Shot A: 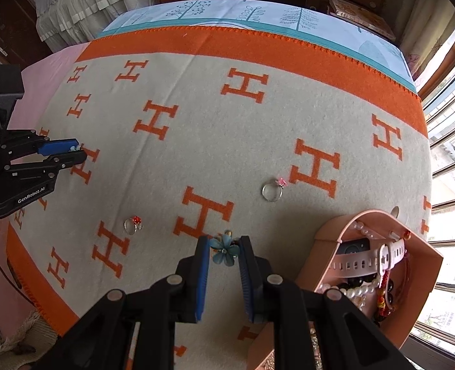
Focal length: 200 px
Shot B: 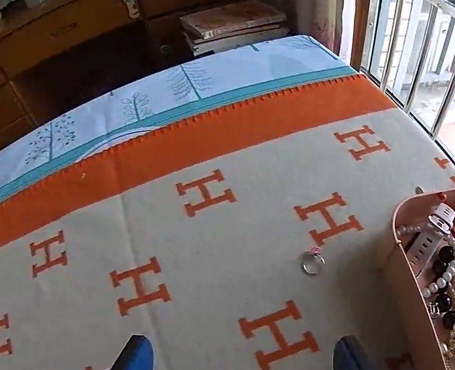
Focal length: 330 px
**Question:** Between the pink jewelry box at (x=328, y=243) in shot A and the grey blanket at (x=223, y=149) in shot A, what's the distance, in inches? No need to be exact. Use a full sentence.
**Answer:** The distance from the pink jewelry box at (x=328, y=243) in shot A to the grey blanket at (x=223, y=149) in shot A is 5 inches.

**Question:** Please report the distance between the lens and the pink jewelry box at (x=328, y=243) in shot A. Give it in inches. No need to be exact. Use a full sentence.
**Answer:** By my estimate, the pink jewelry box at (x=328, y=243) in shot A is 5 inches from the camera.

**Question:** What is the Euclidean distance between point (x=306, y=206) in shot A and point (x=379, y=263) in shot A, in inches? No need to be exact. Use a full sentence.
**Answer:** distance from point (x=306, y=206) in shot A to point (x=379, y=263) in shot A is roughly 3 inches

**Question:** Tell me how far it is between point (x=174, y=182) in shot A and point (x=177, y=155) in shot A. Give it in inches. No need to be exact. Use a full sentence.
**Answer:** Going straight from point (x=174, y=182) in shot A to point (x=177, y=155) in shot A covers 1 inch.

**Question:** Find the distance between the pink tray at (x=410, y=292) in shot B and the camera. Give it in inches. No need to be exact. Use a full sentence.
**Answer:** From where the picture was taken, the pink tray at (x=410, y=292) in shot B is about 7 inches away.

